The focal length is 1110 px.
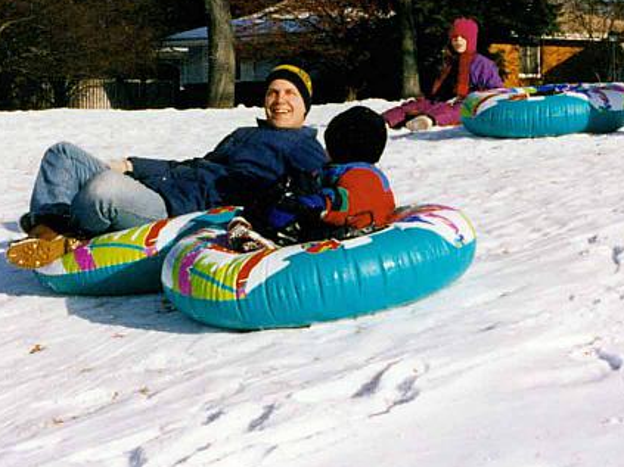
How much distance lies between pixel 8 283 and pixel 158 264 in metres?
1.47

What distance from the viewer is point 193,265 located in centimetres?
490

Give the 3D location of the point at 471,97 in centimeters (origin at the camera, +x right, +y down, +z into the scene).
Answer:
(169, -144, 1167)

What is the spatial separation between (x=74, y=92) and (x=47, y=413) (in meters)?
37.7

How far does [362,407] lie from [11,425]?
1.34 metres

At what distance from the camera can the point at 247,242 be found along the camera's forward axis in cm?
499

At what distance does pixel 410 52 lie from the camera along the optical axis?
26.4 meters

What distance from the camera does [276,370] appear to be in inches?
166

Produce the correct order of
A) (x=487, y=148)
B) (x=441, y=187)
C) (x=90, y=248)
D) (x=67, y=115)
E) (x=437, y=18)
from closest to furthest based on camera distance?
(x=90, y=248), (x=441, y=187), (x=487, y=148), (x=67, y=115), (x=437, y=18)

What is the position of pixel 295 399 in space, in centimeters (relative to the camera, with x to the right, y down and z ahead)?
(-6, 57, 381)

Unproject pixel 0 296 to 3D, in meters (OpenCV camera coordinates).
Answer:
(-1.74, 0.35, 6.24)

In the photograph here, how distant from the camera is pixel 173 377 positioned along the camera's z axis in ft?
14.4

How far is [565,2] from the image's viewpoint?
1657 inches

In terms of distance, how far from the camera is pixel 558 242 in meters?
5.96

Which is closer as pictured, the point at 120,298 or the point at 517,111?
the point at 120,298

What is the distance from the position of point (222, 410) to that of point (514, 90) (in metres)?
8.50

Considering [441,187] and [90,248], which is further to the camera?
[441,187]

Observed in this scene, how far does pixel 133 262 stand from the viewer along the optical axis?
559cm

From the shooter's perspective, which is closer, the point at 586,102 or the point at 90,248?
the point at 90,248

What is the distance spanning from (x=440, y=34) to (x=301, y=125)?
2441cm

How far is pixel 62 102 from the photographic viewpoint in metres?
39.7

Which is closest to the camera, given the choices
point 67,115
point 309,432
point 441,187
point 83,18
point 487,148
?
point 309,432

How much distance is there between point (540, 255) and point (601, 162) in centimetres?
333
